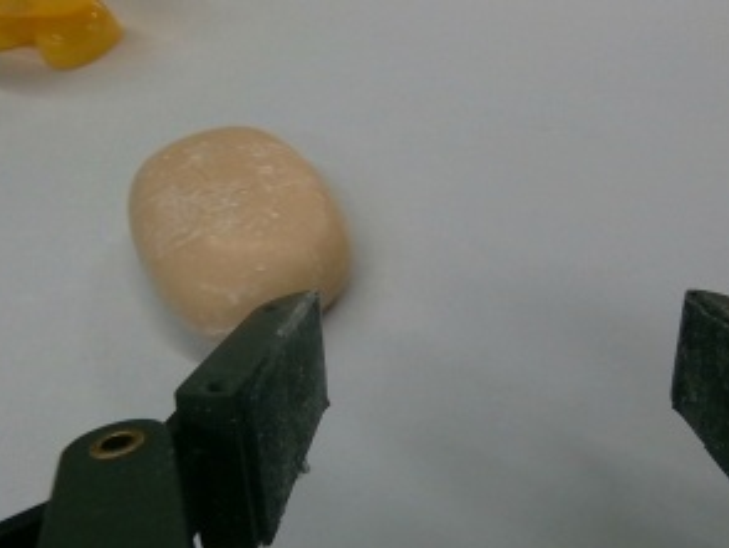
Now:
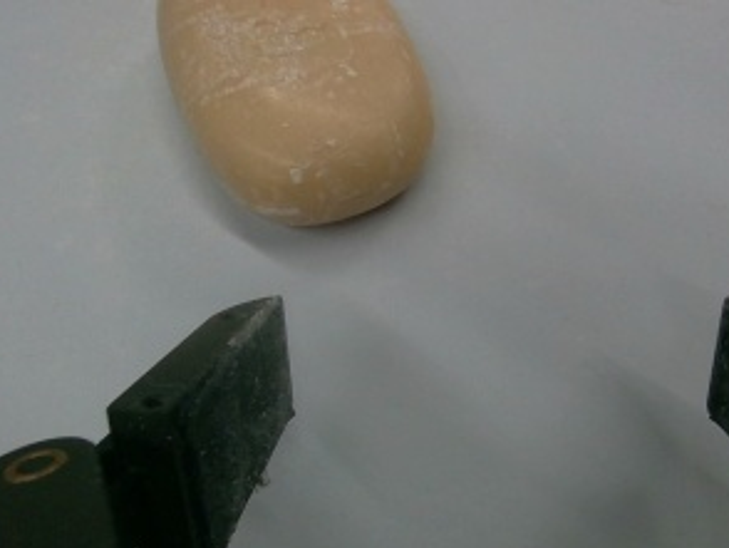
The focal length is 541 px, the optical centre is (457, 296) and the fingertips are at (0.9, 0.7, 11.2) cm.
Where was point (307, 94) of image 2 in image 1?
[240, 235]
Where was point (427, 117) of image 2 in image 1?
[343, 240]
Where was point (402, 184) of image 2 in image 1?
[327, 294]
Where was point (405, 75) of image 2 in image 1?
[320, 211]
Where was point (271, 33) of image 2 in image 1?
[212, 198]
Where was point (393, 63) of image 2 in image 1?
[309, 203]
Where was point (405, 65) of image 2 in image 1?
[320, 204]
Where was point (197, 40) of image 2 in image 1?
[155, 213]
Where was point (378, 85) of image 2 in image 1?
[297, 221]
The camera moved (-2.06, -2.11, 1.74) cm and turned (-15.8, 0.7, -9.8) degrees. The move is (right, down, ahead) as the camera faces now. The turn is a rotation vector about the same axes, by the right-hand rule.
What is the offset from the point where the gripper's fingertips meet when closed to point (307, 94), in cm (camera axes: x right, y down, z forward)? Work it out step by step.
Match in image 1: (240, 235)
Lens distortion: small
Without the rotation = (240, 235) rotated by (15.8, -0.7, 9.8) degrees = (242, 33)
Shift in x = 242 − 307 = -65 px
Pixels from centre = 242 − 457 = -215 px
Depth = (focal length × move right − pixels from centre × move ahead) / shift = (541 × (-2.06) − (-215) × 1.74) / (-65) = (-1114.46 − (-374.1)) / (-65) = -740.36 / (-65) = 11.4 cm
Right of the camera = (x − centre x) × depth / focal length = (307 − 457) × 11.4 / 541 = -3.2 cm
Down from the camera = (y − centre y) × depth / focal length = (94 − 296) × 11.4 / 541 = -4.3 cm
Offset = (right, down, depth) − fingertips = (-3.2, -4.3, 11.4) − (0.9, 0.7, 11.2) = (-4.1, -5.0, 0.2) cm
Between the fingers? no
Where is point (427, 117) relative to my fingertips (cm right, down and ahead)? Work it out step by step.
Match in image 1: (343, 240)
Lens distortion: small
Without the rotation = (343, 240) rotated by (15.8, -0.7, 9.8) degrees = (353, 60)
Shift in x = 353 − 427 = -74 px
Pixels from centre = 353 − 457 = -104 px
Depth = (focal length × move right − pixels from centre × move ahead) / shift = (541 × (-2.06) − (-104) × 1.74) / (-74) = (-1114.46 − (-180.96)) / (-74) = -933.5 / (-74) = 12.6 cm
Right of the camera = (x − centre x) × depth / focal length = (427 − 457) × 12.6 / 541 = -0.7 cm
Down from the camera = (y − centre y) × depth / focal length = (117 − 296) × 12.6 / 541 = -4.2 cm
Offset = (right, down, depth) − fingertips = (-0.7, -4.2, 12.6) − (0.9, 0.7, 11.2) = (-1.6, -4.9, 1.4) cm
Between the fingers? no
